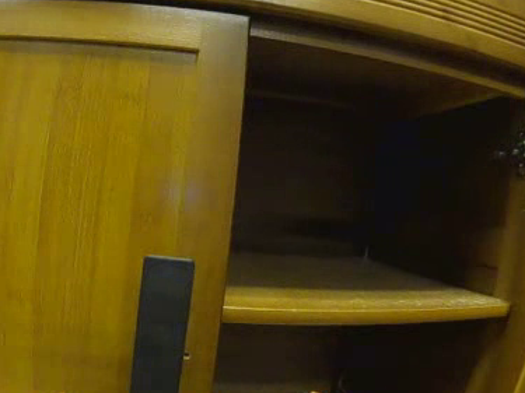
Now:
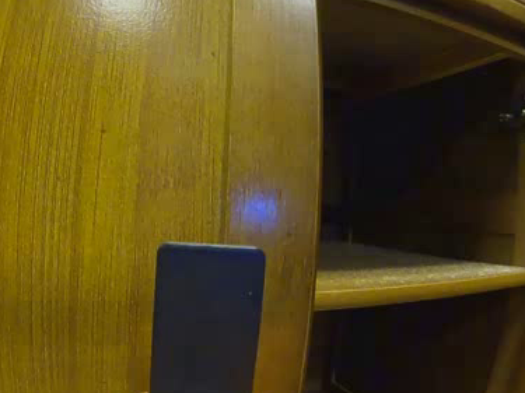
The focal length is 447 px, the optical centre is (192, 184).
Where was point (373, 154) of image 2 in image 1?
[390, 177]
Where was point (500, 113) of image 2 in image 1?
[495, 151]
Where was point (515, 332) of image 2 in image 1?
[487, 361]
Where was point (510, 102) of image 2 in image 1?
[505, 140]
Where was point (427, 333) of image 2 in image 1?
[419, 351]
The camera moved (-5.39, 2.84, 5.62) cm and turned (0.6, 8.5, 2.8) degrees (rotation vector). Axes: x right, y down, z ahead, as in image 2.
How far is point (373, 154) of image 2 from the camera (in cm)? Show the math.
Same point in image 1: (390, 177)
Lens distortion: too large to triangulate
Depth by eye: about 56.2 cm
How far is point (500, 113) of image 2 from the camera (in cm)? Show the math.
Same point in image 1: (495, 151)
Lens distortion: too large to triangulate
Depth by eye: about 34.2 cm
